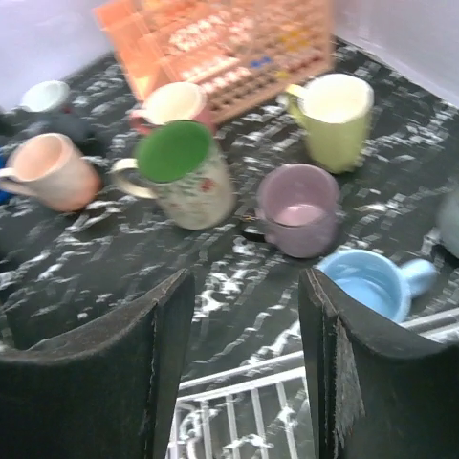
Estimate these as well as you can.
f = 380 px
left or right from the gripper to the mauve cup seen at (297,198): right
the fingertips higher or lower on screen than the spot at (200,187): lower
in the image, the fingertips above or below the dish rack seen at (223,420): above
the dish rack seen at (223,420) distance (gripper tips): 12.4 inches
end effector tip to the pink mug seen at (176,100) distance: 17.4 inches
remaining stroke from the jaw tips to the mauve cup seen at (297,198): 10.2 inches
